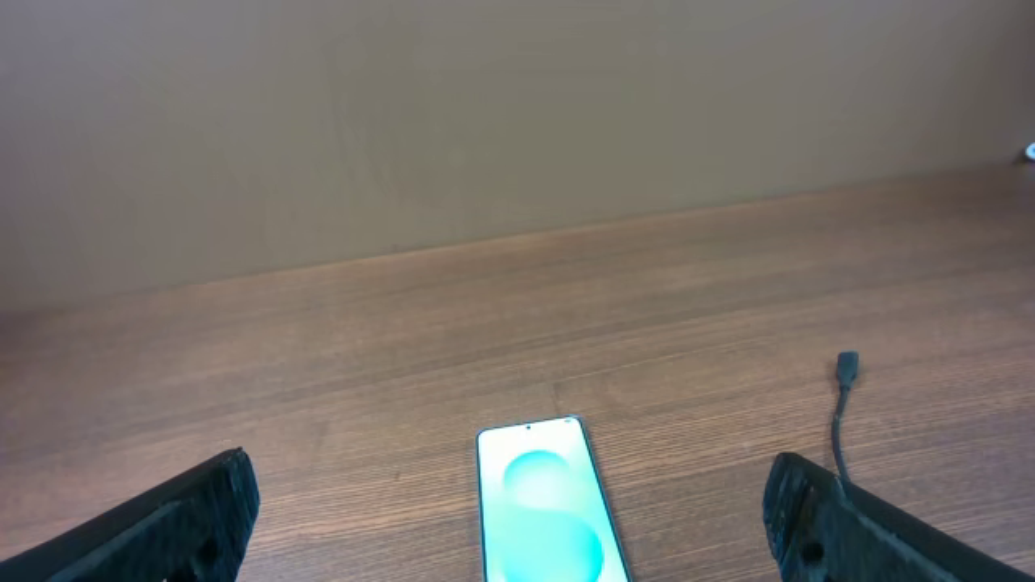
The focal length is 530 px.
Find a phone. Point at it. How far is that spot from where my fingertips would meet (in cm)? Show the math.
Where the fingertips would meet: pixel (513, 477), depth ≈ 9.5 cm
Phone: pixel (547, 524), depth ≈ 27.7 cm
Ahead = object depth - fingertip depth = 27.7 - 9.5 = 18.2 cm
Right of the fingertips ≈ 1.6 cm
Down from the fingertips ≈ 9.0 cm
Straight-line distance = √(ahead² + right² + down²) = √(18.2² + 1.6² + 9.0²) = 20.4 cm
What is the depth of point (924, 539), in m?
0.063
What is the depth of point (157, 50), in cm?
48.5
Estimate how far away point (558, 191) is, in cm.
61.7
